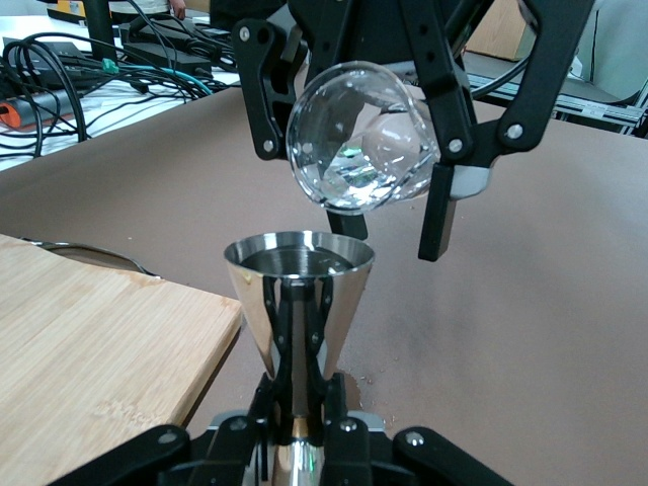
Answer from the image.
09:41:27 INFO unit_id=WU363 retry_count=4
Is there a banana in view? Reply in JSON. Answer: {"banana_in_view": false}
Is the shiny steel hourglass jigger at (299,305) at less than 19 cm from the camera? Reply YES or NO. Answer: YES.
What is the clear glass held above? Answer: A shiny metal jigger.
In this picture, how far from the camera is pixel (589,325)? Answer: Roughly 32.3 cm.
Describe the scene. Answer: A black robot gripper holds a tilted clear glass over a shiny metal jigger, which is held by another black gripper at the bottom of the view. They are above a brown surface with a few drops of liquid on it. A light wooden board is on the left, and tangled cables lie in the background.
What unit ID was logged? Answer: The logged unit ID was WU363.
